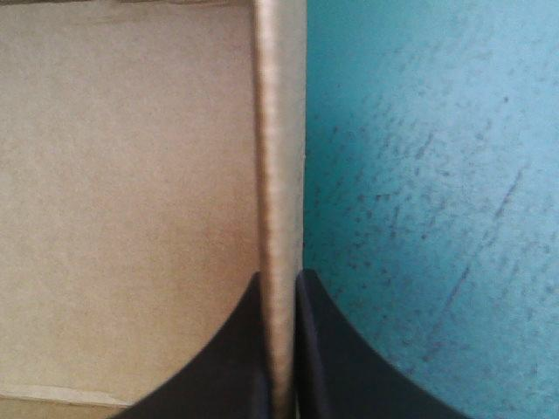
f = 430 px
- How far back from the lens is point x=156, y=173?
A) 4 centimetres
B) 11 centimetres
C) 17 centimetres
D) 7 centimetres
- C
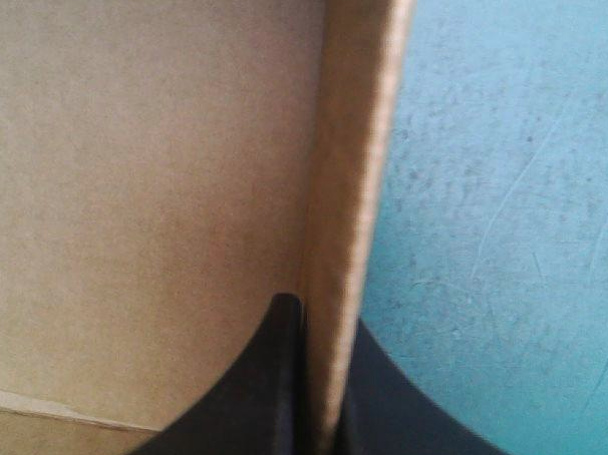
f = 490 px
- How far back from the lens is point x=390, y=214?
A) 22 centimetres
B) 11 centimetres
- A
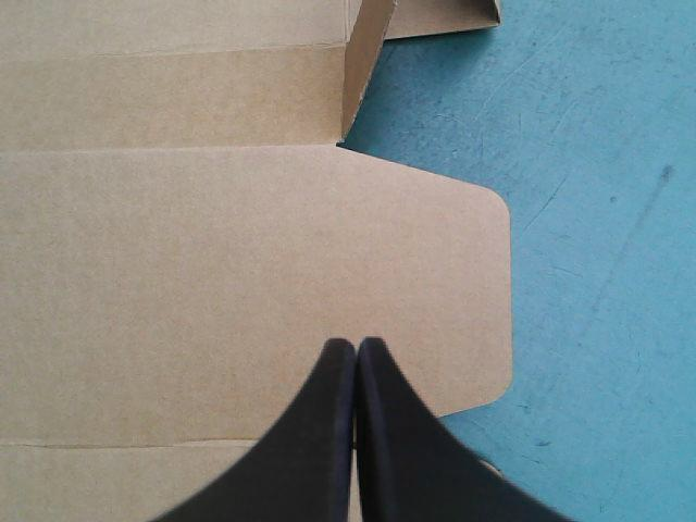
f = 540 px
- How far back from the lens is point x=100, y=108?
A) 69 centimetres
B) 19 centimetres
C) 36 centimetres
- C
